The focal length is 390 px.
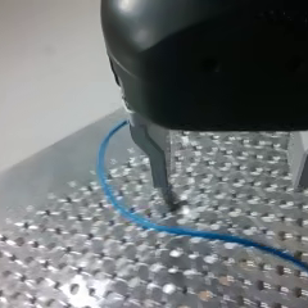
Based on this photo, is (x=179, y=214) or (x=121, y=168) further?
(x=121, y=168)

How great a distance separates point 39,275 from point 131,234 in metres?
0.078

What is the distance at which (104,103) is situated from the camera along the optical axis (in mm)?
399

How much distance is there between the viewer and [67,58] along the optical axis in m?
0.437

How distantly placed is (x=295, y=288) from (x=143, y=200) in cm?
14.3

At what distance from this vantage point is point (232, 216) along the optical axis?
1.052ft

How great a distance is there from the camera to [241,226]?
12.35 inches

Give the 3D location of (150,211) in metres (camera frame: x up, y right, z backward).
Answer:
(-0.049, -0.003, -0.333)

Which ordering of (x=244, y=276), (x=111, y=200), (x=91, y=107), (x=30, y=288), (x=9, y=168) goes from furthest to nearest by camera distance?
(x=91, y=107) → (x=9, y=168) → (x=111, y=200) → (x=30, y=288) → (x=244, y=276)

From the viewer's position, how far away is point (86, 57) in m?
0.434

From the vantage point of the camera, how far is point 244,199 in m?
0.325

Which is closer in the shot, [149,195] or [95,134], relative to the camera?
[149,195]

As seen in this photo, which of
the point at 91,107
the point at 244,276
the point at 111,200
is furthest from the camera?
the point at 91,107

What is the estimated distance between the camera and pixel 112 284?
0.307 metres

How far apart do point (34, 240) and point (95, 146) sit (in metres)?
0.098

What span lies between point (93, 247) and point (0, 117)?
17.1cm

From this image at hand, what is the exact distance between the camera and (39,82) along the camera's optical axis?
42.4 cm

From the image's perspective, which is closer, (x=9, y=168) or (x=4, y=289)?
(x=4, y=289)

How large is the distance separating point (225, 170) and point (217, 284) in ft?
0.330

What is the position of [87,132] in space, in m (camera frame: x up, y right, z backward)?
(0.020, -0.062, -0.383)

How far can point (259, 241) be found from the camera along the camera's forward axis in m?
0.305

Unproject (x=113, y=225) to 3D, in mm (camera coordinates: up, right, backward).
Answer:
(-60, -34, -332)

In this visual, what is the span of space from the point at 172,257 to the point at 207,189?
66 mm
